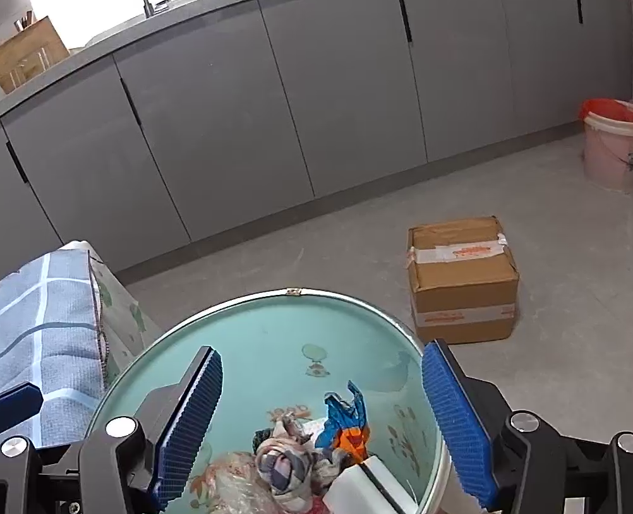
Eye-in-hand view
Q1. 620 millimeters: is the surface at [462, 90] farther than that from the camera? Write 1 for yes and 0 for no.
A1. 1

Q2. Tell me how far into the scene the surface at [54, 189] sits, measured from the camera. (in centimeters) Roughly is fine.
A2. 100

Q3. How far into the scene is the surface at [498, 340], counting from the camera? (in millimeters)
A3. 742

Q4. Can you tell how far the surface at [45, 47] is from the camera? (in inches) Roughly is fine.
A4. 42

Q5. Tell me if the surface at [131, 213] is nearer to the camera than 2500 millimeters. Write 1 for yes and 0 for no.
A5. 1

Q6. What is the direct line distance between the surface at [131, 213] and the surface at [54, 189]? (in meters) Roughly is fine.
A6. 0.27

